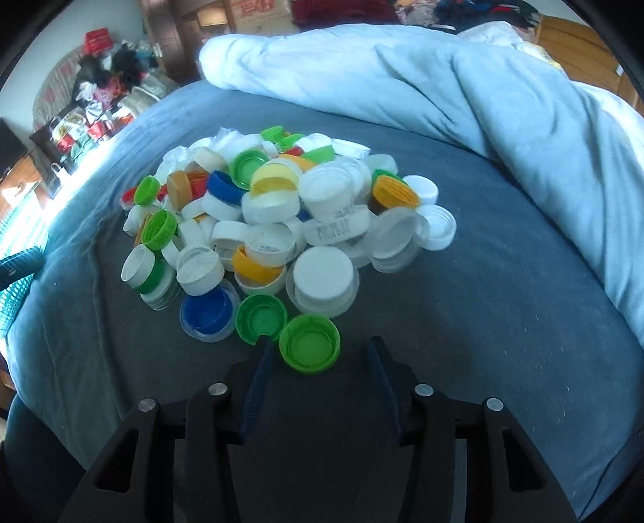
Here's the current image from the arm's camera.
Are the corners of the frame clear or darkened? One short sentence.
The top corners are darkened by a black, curved edge.
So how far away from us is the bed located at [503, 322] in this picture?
approx. 11.1 centimeters
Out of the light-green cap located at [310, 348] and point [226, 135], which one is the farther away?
point [226, 135]
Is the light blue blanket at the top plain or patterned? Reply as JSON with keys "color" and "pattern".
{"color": "light blue", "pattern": "plain"}
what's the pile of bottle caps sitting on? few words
a bed with a dark blue-grey sheet
